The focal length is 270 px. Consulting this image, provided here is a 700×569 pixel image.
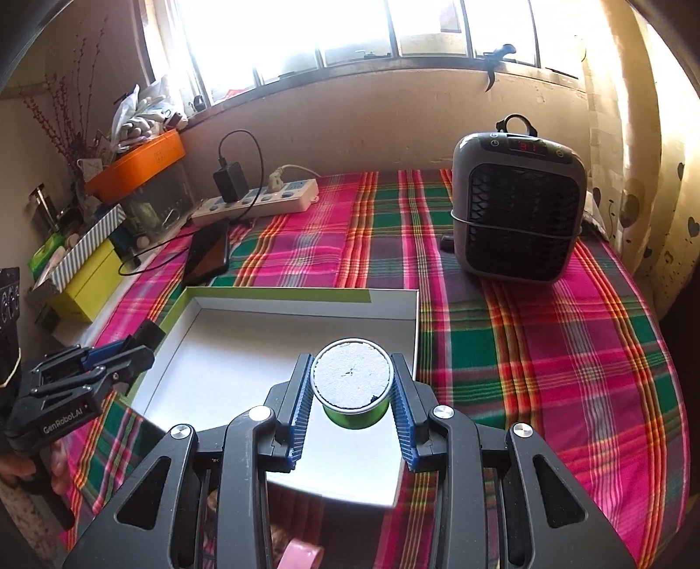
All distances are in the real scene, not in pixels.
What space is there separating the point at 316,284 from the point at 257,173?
0.41 metres

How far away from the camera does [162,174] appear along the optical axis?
1.505 feet

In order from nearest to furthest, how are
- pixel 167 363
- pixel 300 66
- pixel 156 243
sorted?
pixel 167 363 → pixel 300 66 → pixel 156 243

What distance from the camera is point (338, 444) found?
158 millimetres

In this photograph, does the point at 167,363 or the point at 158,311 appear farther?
the point at 158,311

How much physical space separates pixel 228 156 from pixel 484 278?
0.57m

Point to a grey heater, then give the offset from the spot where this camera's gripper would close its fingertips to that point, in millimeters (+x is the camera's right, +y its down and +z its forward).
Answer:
(518, 210), offset (130, -101, 41)

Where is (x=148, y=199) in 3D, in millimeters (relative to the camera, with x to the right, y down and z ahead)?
(-437, -206, 444)

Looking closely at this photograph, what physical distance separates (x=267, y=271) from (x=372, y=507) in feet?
0.86

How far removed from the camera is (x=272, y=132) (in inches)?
18.51

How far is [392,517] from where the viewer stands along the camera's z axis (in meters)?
0.12

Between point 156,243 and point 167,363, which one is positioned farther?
point 156,243

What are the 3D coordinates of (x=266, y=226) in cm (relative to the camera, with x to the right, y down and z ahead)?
(-12.3, -10.2, 38.6)

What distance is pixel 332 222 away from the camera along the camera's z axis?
36.1 centimetres

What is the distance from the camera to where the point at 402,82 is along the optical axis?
1.187 ft

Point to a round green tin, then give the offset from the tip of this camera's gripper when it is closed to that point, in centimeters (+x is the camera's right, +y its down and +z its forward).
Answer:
(352, 383), offset (0.1, -0.2, -2.8)

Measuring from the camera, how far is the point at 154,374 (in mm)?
209

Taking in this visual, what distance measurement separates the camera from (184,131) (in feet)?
1.55

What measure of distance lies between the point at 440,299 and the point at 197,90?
0.68 meters
